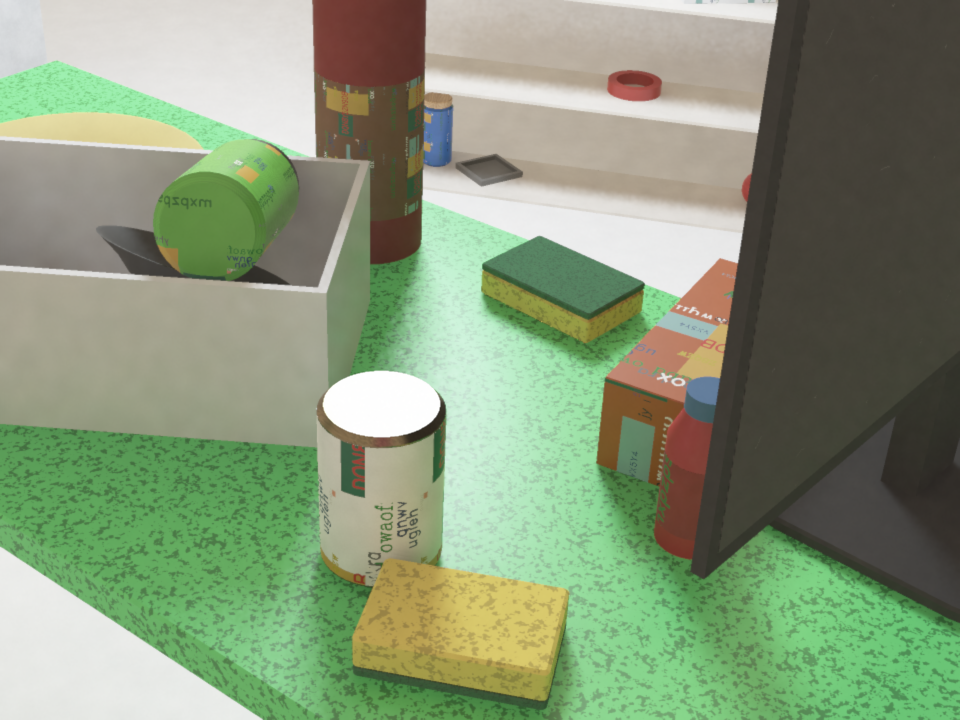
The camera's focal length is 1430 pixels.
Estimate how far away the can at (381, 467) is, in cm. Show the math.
True span: about 11.3 cm
Opposite edges: (381, 372), (381, 566)
Apparent span = 566 - 372 = 194 px
Depth = focal length * true span / apparent span = 1430 * 11.3 / 194 = 83.3 cm
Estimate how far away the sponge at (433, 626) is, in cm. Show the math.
True span: about 11.0 cm
Opposite edges: (362, 613), (560, 650)
Apparent span = sqrt((560 - 362)^2 + (650 - 613)^2) = 201 px
Depth = focal length * true span / apparent span = 1430 * 11.0 / 201 = 78.3 cm
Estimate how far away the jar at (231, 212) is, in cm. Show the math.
True span: about 7.0 cm
Opposite edges: (188, 170), (267, 248)
Apparent span = sqrt((267 - 188)^2 + (248 - 170)^2) = 111 px
Depth = focal length * true span / apparent span = 1430 * 7.0 / 111 = 90.2 cm
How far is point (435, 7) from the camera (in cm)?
398.8
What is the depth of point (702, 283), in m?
1.031
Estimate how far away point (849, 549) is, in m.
0.878
